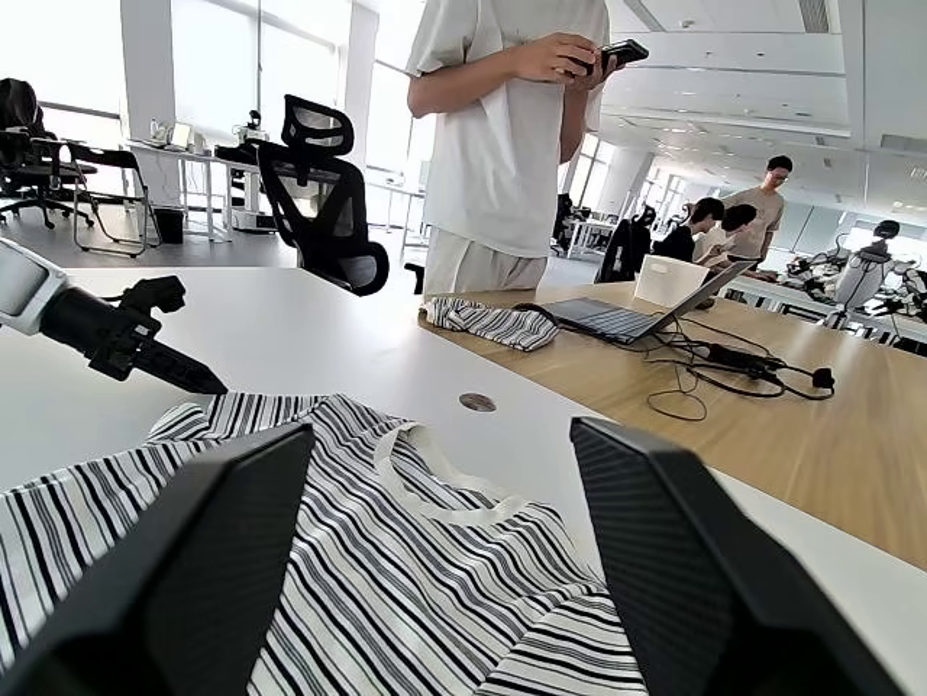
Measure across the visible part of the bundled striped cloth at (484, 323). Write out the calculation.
Real size ≈ 21.9 cm
Opposite edges: (426, 314), (555, 335)
Size in pixels = √((555 − 426)² + (335 − 314)²) = 131 px
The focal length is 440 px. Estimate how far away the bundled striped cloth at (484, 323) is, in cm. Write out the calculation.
Depth = focal length × real size ÷ size in pixels = 440 × 21.9 ÷ 131 = 73.6 cm
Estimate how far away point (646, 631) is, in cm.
7.4
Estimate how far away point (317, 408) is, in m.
0.41
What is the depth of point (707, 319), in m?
1.10
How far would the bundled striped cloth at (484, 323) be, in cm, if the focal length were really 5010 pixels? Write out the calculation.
Depth = focal length × real size ÷ size in pixels = 5010 × 21.9 ÷ 131 = 837.5 cm
